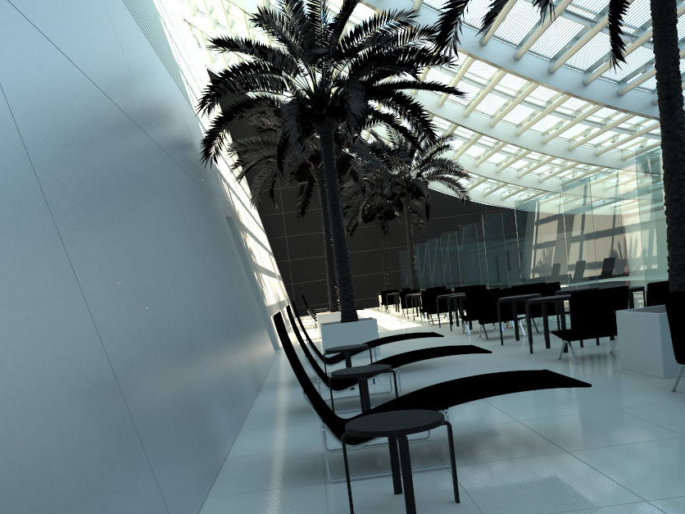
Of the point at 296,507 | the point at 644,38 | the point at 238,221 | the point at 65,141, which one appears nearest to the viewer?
the point at 296,507

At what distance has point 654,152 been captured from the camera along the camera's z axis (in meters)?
10.0

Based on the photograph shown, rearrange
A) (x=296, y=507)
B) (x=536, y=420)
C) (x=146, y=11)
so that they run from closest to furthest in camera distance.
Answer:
(x=296, y=507) < (x=536, y=420) < (x=146, y=11)

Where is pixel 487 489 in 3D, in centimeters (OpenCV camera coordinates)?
(85, 136, 405)

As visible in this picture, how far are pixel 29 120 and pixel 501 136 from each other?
23038 millimetres

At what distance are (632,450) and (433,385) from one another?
5.07 ft

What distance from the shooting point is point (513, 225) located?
57.8 feet

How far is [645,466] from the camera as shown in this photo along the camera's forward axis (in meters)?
4.17

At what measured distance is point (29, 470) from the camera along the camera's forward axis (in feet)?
7.69

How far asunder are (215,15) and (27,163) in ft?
95.1

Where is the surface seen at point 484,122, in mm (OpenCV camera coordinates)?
(4870, -4522, 25605)

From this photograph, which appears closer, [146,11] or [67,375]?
[67,375]

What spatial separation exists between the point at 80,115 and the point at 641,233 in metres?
7.60

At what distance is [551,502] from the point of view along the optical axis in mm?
3696

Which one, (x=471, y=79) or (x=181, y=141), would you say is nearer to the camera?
(x=181, y=141)

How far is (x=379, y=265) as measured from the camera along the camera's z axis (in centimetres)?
3795

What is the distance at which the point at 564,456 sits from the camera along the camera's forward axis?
4.59 metres

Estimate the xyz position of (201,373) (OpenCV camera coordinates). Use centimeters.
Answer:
(-121, 100, 607)

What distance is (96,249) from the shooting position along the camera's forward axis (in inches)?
169

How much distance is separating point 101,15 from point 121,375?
558 cm

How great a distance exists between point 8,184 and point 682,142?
21.8 feet

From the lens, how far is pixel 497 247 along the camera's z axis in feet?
60.6

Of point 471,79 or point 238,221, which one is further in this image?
point 471,79
